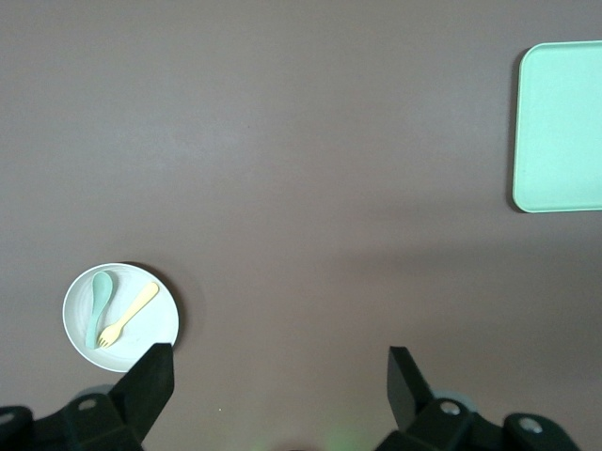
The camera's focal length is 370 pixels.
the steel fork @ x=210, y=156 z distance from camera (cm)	No steel fork visible.
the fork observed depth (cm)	63.7
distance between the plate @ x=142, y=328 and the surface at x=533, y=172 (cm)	72.0
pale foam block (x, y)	Not in frame.
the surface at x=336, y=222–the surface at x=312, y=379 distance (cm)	29.3
